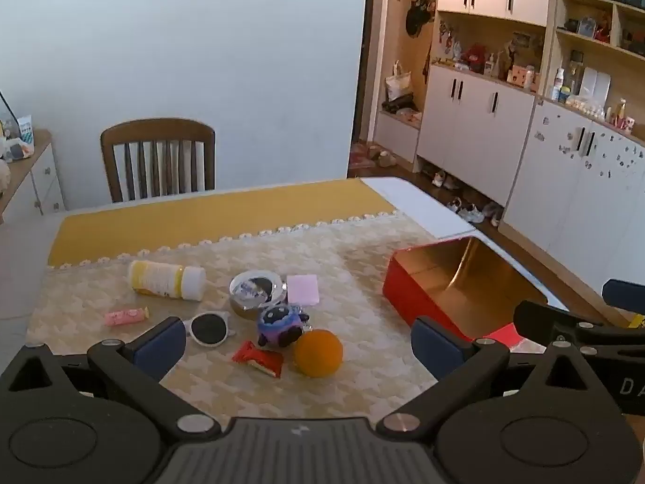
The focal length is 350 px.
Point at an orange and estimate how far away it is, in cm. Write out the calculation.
Pixel: (319, 352)
Edge pixels: (293, 353), (343, 353)
Apparent size = 343 - 293 = 50 px
Real size ≈ 5.3 cm
Distance = focal length · real size / apparent size = 350 · 5.3 / 50 = 37.1 cm
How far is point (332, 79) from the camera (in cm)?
138.6
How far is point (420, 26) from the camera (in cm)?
267.4
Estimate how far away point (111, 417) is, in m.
0.06
